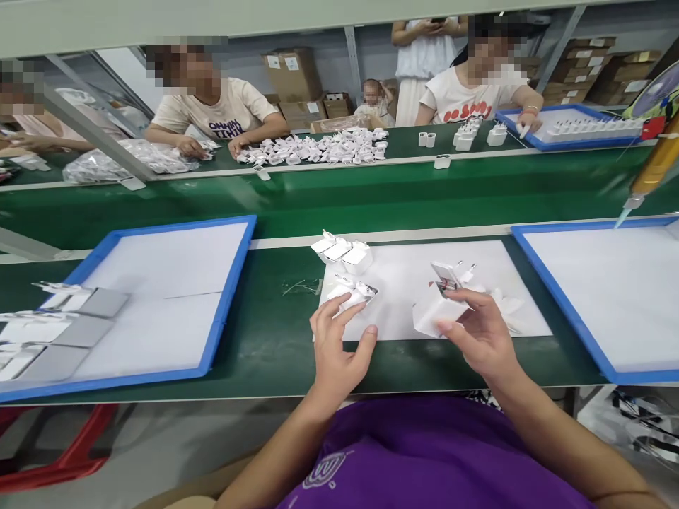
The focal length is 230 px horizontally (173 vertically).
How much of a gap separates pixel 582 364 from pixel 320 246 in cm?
48.4

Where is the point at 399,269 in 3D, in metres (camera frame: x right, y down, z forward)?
(0.118, 0.041, 0.439)

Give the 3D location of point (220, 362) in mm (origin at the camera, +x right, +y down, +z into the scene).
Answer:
(-185, 230, 411)

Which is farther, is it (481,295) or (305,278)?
(305,278)

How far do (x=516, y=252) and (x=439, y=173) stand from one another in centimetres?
47.1

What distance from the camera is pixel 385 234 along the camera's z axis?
49.6 centimetres

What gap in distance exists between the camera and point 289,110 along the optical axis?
255.2 cm

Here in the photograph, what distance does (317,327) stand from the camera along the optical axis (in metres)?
0.29

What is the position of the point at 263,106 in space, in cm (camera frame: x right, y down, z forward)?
(-30.2, -80.8, 101.5)

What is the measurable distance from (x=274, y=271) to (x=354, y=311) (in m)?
0.29

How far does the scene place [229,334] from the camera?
440 mm

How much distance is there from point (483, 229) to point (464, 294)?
0.35 m

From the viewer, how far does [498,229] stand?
46.1cm

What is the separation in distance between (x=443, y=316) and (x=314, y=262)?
347mm

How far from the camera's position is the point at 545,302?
332mm

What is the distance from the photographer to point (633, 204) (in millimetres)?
259

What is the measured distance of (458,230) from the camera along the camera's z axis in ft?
1.59

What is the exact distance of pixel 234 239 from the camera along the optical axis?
563 millimetres

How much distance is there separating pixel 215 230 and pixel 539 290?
2.266 feet
